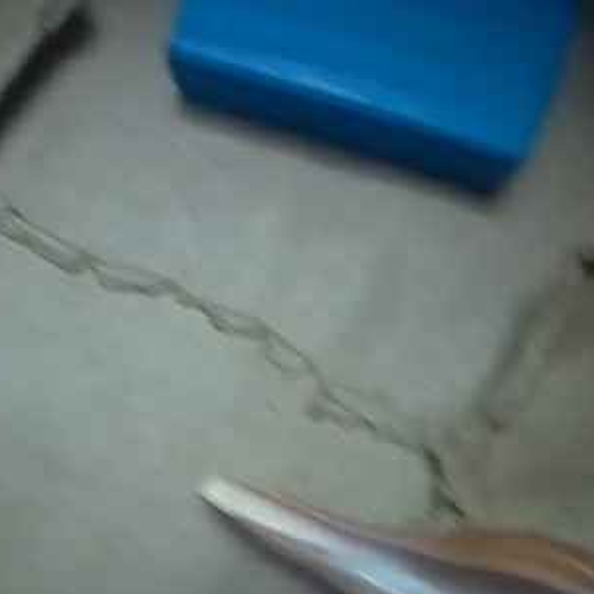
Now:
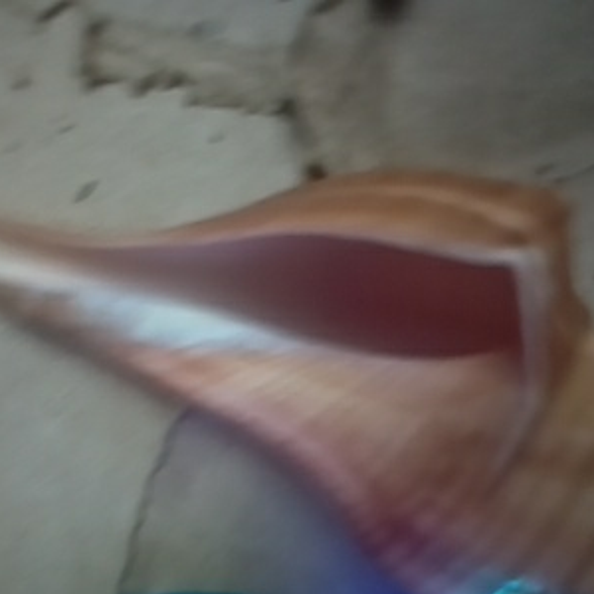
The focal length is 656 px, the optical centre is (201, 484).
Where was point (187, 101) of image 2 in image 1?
[372, 437]
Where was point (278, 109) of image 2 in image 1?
[425, 454]
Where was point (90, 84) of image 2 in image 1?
[314, 416]
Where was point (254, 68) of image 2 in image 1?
[412, 425]
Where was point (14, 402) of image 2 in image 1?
[239, 592]
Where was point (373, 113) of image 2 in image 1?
[477, 467]
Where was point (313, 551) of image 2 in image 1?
out of view
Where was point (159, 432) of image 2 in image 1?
out of view
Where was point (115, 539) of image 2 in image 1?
out of view
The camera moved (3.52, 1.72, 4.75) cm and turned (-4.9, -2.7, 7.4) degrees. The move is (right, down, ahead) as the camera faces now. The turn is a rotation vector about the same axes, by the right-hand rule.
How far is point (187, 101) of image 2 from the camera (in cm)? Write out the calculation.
Match in image 1: (372, 437)
Lens distortion: too large to triangulate
Estimated depth: about 6.7 cm
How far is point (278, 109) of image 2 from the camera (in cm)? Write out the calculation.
Match in image 1: (425, 454)
Lens distortion: too large to triangulate
Estimated depth: about 6.6 cm
